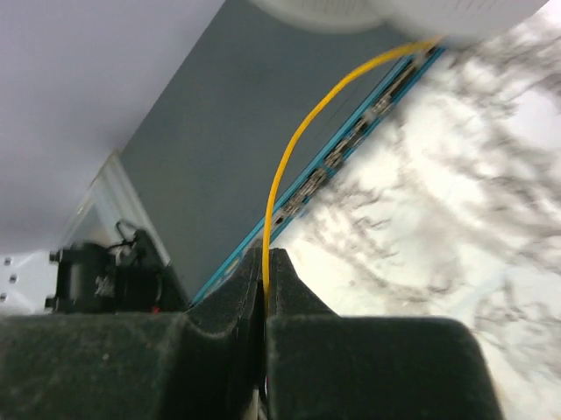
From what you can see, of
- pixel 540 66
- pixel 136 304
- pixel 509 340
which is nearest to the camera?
pixel 509 340

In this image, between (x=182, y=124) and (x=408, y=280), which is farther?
(x=182, y=124)

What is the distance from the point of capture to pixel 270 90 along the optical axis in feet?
1.271

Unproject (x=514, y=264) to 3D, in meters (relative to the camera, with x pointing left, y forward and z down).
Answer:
(-0.181, 0.266, 0.041)

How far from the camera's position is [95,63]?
0.515 metres

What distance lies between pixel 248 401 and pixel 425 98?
1.094 ft

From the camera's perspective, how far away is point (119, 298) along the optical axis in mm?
416

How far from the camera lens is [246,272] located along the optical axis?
110mm

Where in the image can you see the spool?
(456, 13)

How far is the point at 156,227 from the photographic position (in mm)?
451

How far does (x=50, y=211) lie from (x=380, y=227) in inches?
24.17

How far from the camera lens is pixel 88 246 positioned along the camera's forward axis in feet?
1.283

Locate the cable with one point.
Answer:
(284, 161)

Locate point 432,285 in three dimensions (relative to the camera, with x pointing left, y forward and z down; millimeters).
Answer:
(-129, 295, 64)

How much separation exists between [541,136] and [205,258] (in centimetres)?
33.9

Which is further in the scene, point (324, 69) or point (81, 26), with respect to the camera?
point (81, 26)

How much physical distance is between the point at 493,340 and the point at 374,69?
0.252 meters

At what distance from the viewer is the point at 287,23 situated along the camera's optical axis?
0.393 m

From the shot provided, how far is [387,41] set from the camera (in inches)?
12.51
